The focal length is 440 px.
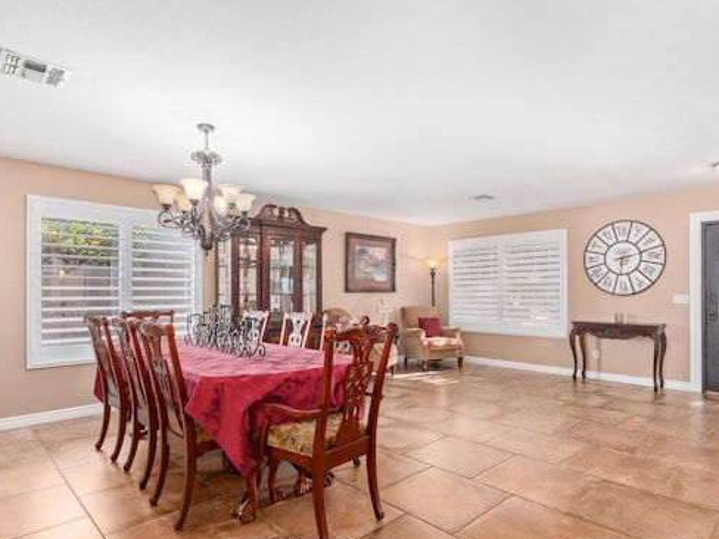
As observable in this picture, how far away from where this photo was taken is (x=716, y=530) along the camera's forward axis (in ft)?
6.96

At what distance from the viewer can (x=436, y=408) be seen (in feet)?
14.9

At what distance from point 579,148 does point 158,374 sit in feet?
11.9

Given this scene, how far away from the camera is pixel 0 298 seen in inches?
163

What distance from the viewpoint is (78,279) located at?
14.8ft

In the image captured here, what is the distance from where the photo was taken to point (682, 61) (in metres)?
2.34

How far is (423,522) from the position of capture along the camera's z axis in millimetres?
2307

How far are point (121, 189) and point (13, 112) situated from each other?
1.66 meters

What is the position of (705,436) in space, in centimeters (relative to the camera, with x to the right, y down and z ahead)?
(291, 141, 353)

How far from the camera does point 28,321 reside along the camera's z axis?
168 inches

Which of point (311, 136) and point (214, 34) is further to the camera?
point (311, 136)

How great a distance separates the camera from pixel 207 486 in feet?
9.25

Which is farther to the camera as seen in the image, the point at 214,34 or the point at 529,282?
the point at 529,282

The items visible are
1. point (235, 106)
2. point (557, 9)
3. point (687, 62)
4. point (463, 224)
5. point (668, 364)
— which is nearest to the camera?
point (557, 9)

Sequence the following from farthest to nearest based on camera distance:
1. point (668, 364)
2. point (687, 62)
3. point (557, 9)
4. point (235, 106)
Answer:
point (668, 364), point (235, 106), point (687, 62), point (557, 9)

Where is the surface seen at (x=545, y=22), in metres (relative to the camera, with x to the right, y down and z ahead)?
(0.87, -1.14, 2.05)

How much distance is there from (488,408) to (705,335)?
2.95 m

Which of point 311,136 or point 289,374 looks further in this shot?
point 311,136

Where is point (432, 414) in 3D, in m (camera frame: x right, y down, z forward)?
(0.73, 1.44, 4.33)

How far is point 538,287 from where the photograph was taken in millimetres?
6649

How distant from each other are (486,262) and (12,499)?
21.0 feet

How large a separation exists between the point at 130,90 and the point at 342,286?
4.38 meters

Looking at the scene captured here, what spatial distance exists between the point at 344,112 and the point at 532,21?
143 centimetres
